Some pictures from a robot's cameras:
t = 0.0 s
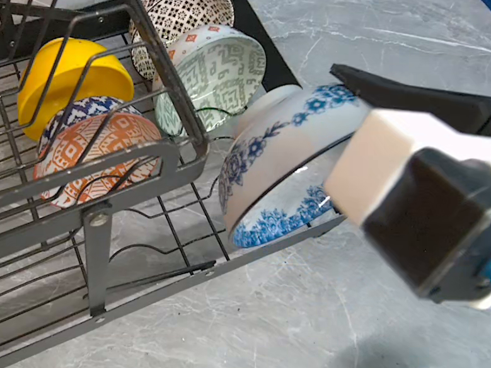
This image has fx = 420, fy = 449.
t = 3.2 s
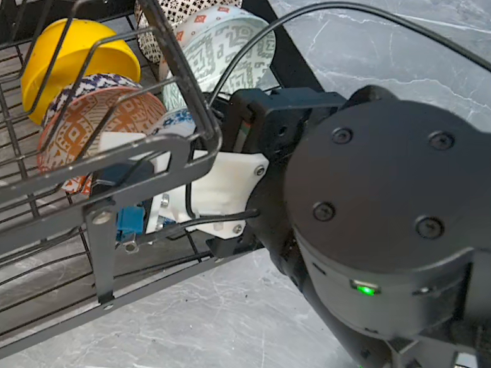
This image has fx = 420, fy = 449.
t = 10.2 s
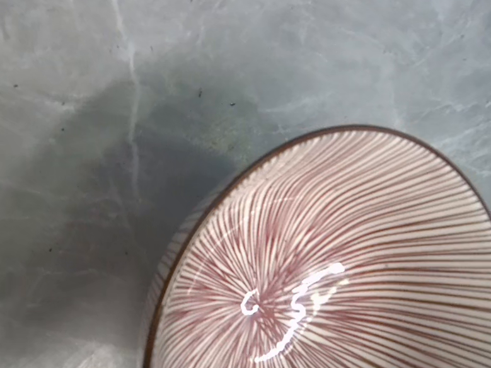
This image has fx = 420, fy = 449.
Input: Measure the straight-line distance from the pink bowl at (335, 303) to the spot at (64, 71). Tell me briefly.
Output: Somewhere around 4.8 inches.
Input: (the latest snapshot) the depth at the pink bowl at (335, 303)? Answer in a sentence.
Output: The camera is 6.4 inches from the pink bowl at (335, 303).
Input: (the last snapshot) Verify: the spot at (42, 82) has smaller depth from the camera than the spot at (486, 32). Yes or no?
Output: Yes.
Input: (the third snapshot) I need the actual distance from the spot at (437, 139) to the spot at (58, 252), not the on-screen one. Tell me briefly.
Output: Best guess: 6.9 inches.
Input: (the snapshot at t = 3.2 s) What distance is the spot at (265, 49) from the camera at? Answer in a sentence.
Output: The spot at (265, 49) sits about 16.8 inches away.
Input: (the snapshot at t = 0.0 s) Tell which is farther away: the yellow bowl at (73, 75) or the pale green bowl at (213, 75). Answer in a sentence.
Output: The pale green bowl sits farther back.
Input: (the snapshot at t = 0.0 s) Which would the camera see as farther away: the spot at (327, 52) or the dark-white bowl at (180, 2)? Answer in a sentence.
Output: It's the spot at (327, 52).
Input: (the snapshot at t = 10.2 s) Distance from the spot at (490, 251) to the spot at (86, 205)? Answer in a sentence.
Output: That's roughly 5.0 inches.
